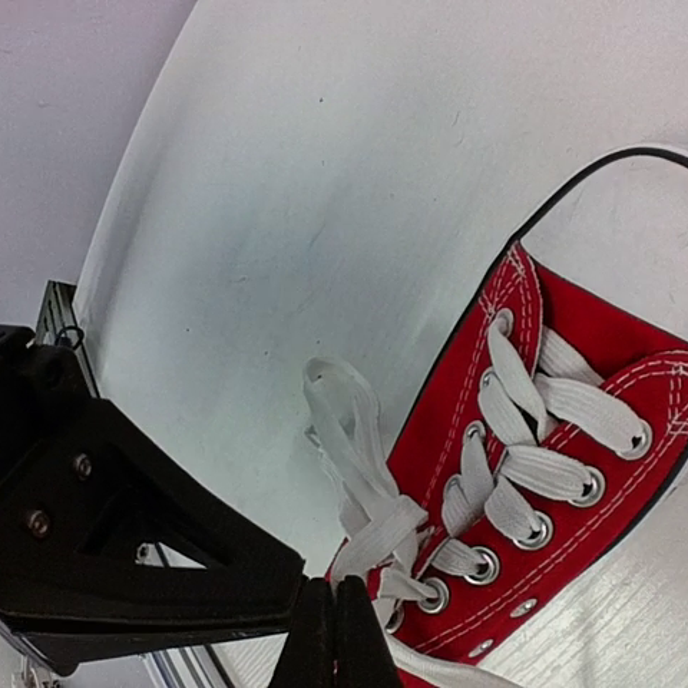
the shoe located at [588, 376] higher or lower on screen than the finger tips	higher
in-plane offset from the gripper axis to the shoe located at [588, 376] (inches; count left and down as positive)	[-2.4, -1.2]
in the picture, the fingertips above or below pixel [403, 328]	below
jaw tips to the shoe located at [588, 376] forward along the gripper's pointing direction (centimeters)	3.6
